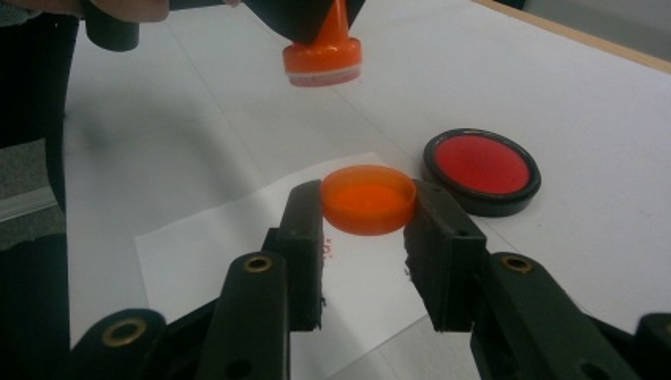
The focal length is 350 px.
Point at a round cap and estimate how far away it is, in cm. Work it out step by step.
Pixel: (477, 162)
Edge pixels: (439, 134), (526, 205)
Size in the image = sqrt((526 - 439)^2 + (205 - 134)^2) = 112 px
Real size ≈ 6.8 cm
Depth = focal length * real size / size in the image = 350 * 6.8 / 112 = 21.2 cm
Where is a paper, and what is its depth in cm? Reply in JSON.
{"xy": [187, 252], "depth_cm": 17.2}
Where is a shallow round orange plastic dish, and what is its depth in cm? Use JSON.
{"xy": [379, 216], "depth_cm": 8.0}
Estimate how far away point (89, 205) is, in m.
0.192
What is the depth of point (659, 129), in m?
0.259
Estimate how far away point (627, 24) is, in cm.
125.4
